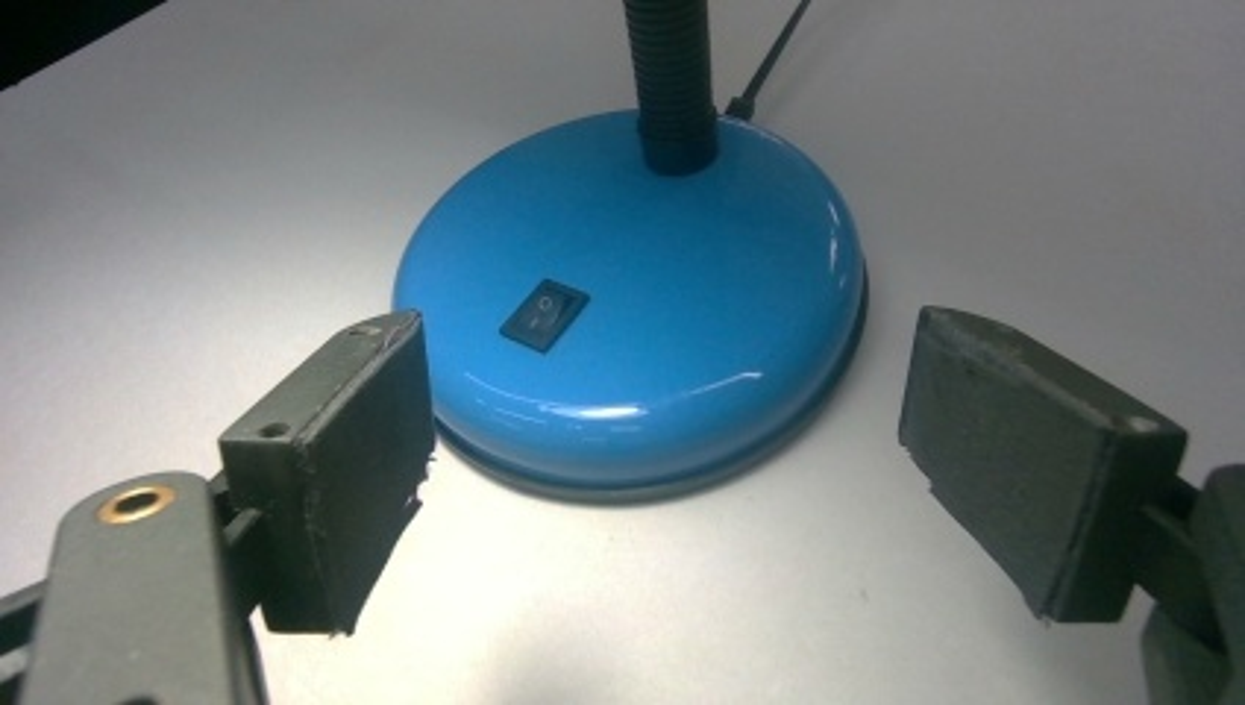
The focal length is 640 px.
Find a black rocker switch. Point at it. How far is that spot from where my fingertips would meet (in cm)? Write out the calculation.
Where the fingertips would meet: pixel (672, 389), depth ~ 11.2 cm
Black rocker switch: pixel (544, 312), depth ~ 16.8 cm
Ahead = object depth - fingertip depth = 16.8 - 11.2 = 5.6 cm
Right of the fingertips ~ -2.9 cm
Down from the fingertips ~ -1.7 cm
Straight-line distance = sqrt(ahead**2 + right**2 + down**2) = sqrt(5.6**2 + (-2.9)**2 + (-1.7)**2) = 6.5 cm
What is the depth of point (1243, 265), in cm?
17.7
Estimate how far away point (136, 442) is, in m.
0.193
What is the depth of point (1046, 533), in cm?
7.4
